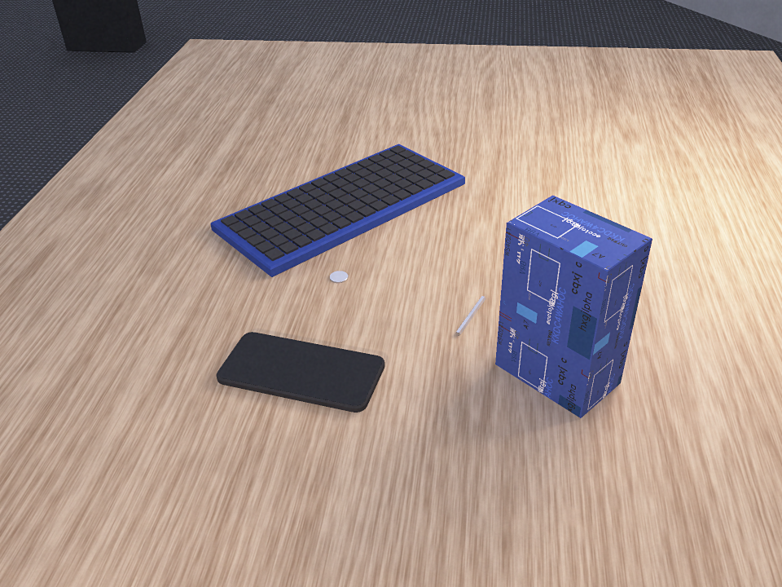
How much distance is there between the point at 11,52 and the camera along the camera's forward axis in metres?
3.35

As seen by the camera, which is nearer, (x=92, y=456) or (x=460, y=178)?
(x=92, y=456)

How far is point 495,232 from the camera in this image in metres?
0.89

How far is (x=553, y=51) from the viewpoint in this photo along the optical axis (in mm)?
1355

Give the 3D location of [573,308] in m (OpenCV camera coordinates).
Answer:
(0.146, 0.012, 0.603)

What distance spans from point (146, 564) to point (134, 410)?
6.45 inches

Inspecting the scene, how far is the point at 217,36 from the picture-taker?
344.5 centimetres

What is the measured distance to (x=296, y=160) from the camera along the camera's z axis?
3.450 ft

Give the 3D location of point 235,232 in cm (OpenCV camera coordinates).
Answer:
(-18.3, -7.1, 88.2)

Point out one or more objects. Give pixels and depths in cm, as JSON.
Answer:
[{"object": "box", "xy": [568, 302], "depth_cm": 60.3}, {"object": "phone", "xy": [302, 371], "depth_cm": 70.1}]

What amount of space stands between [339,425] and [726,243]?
506 millimetres

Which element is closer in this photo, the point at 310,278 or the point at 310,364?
the point at 310,364

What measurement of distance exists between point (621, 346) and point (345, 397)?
24.4 cm

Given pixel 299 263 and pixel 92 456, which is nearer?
pixel 92 456

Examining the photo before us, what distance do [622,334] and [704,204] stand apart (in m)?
0.38

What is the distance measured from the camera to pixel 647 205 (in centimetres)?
93.1

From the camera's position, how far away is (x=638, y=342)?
73.2 cm

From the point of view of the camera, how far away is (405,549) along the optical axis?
1.833ft
